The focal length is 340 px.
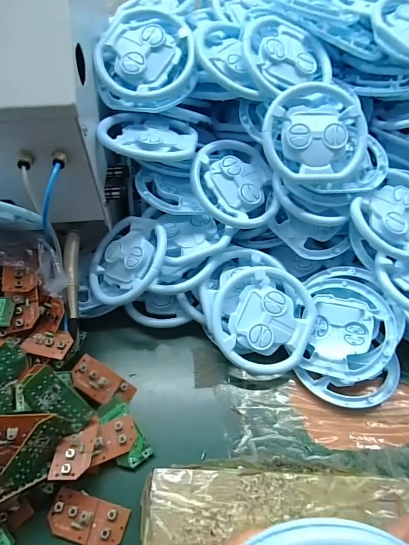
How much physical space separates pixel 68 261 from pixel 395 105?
430mm

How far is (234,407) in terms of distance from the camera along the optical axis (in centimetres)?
32.7

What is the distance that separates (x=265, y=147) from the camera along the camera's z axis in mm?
342

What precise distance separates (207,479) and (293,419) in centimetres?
9.9

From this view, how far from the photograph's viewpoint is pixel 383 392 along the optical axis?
0.328 m

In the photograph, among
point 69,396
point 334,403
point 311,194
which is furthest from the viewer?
point 311,194

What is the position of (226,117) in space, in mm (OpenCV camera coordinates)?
(29, -197, 435)

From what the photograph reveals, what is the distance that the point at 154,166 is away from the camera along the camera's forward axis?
0.376 meters

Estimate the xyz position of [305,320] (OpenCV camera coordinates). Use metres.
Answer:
(0.101, 0.048, 0.344)

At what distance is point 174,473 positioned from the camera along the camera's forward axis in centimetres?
27.3

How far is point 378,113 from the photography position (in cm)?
43.8

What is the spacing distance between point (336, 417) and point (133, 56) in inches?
16.04

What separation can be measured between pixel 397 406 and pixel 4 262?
403 mm

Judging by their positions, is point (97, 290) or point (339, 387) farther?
point (97, 290)

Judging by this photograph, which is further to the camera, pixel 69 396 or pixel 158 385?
pixel 158 385

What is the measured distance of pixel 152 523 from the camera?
25.0 centimetres

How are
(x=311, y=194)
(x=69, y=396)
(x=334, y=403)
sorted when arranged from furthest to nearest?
1. (x=311, y=194)
2. (x=334, y=403)
3. (x=69, y=396)

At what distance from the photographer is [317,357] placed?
340 millimetres

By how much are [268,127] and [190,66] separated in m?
0.105

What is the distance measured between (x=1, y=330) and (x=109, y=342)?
0.360ft

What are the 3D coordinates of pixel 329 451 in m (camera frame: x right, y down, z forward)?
(0.110, 0.157, 0.304)

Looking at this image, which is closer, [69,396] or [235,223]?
[69,396]

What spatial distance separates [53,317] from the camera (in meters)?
0.323
